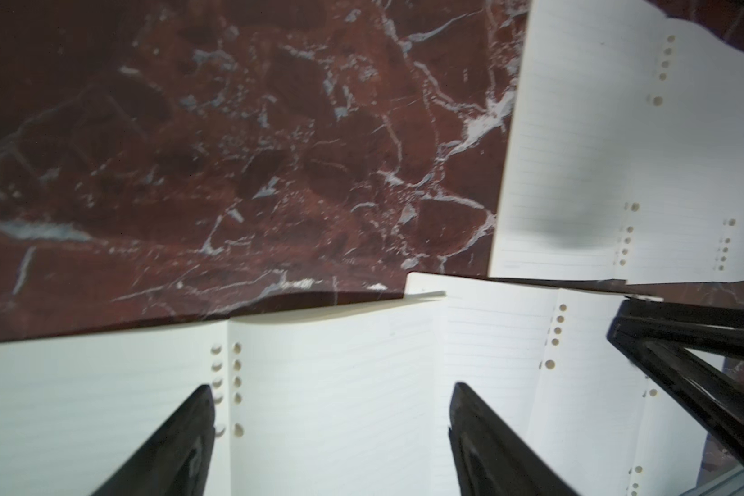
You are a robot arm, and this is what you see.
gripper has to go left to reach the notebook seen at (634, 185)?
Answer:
No.
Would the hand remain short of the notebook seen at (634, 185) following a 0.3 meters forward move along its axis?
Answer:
No.
